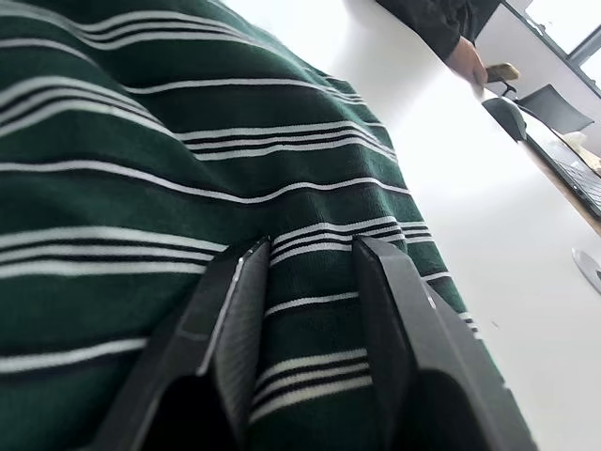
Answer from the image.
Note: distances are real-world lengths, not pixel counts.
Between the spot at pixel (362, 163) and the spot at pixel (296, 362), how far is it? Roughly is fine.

about 80 mm

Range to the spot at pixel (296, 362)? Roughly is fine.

about 78 mm

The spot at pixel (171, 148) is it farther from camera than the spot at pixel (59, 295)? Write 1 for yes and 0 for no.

1

